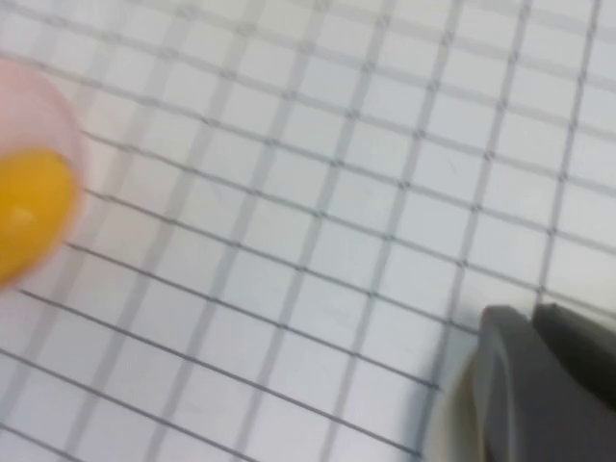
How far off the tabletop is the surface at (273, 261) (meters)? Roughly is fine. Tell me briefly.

Measured up from the tabletop, the surface at (273, 261) is at 0.00 metres.

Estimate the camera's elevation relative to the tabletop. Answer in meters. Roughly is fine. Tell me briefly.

The lens's height over the tabletop is 0.37 metres.

